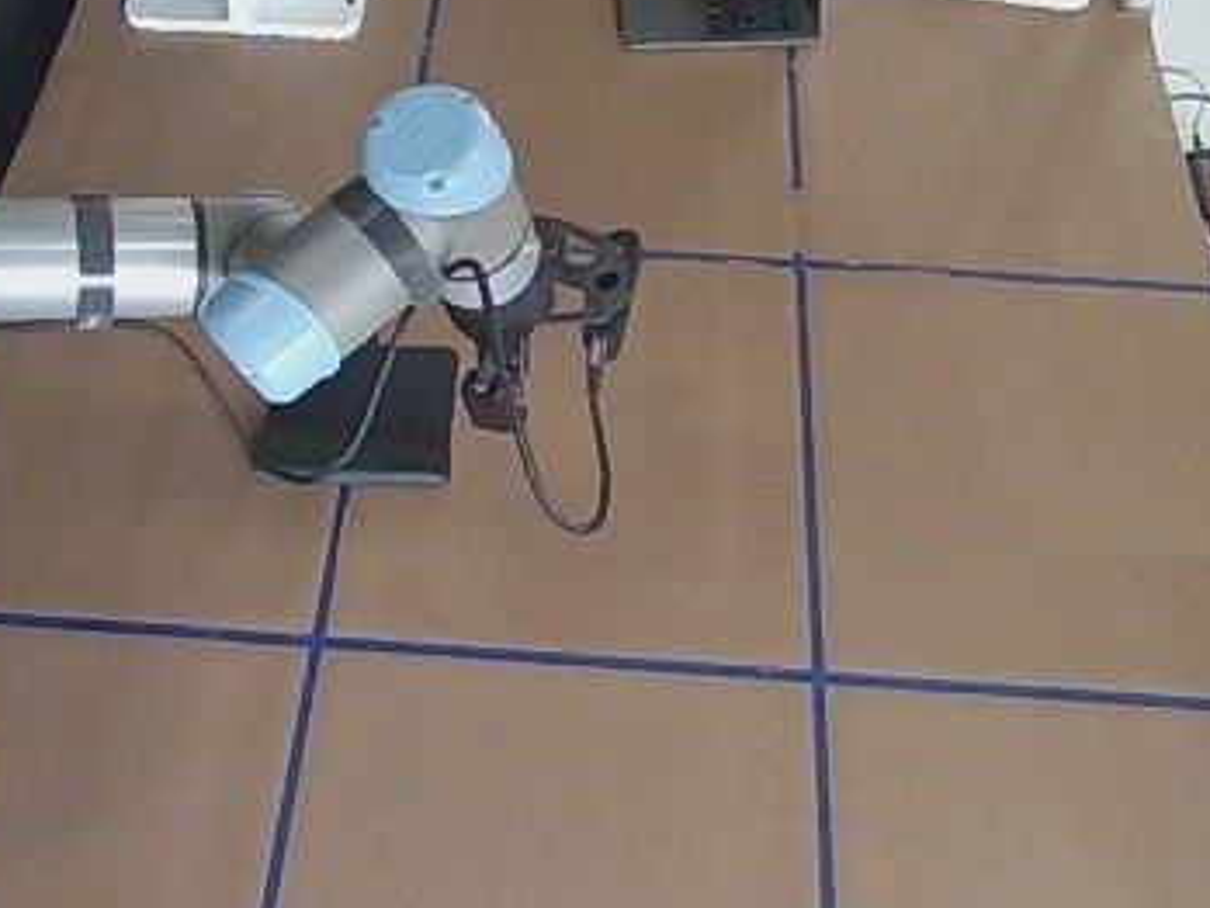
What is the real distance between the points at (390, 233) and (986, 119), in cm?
86.1
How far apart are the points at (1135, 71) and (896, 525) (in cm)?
63.5
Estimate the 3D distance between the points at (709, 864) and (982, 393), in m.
0.481
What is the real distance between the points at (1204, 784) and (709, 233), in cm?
62.0
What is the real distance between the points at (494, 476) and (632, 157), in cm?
38.4
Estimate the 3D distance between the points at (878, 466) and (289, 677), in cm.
52.5
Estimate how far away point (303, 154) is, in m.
1.317
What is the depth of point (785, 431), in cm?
113.3
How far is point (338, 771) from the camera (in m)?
0.969
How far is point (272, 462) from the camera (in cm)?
110.3
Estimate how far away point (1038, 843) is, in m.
0.937
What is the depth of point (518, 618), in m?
1.035
